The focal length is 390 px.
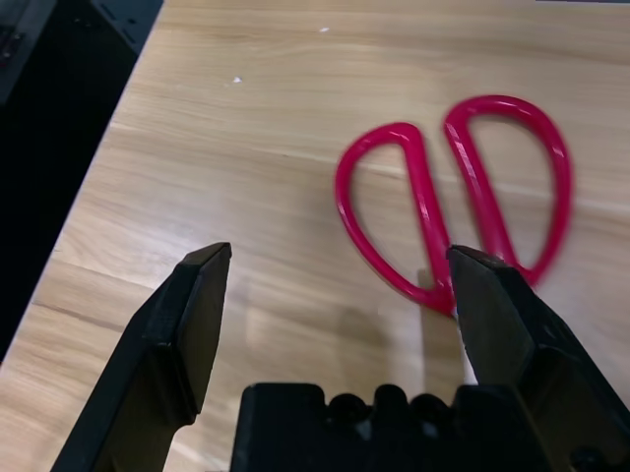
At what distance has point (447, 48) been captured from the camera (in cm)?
17.7

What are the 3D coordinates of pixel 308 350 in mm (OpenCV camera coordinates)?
(-2, 45, 153)

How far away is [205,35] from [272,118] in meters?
0.07

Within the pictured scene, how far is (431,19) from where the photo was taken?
0.601 ft

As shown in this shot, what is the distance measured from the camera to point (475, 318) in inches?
4.08

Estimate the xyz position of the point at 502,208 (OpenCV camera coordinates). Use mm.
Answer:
(74, -11, 152)

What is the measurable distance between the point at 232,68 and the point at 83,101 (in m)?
0.36

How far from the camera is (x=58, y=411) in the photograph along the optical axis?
0.556ft

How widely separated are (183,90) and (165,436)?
17.6cm

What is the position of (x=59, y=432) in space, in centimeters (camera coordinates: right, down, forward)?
(-10.9, 8.4, 16.7)

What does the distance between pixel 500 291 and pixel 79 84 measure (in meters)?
0.53

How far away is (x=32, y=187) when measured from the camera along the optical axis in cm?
43.2

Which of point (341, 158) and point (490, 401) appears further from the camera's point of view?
point (341, 158)

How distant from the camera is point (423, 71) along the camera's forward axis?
0.18m

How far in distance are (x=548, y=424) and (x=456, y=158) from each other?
0.11 metres

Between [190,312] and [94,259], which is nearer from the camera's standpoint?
[190,312]

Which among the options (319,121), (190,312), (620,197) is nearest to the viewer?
(190,312)

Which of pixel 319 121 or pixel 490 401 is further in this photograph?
pixel 319 121

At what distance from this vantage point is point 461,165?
0.16m

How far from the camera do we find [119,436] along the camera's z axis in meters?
0.07

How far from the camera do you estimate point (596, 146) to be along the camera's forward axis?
0.15 m

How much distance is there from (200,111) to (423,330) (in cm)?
15.1

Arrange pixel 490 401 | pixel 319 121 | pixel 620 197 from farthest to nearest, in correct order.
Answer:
pixel 319 121 > pixel 620 197 > pixel 490 401
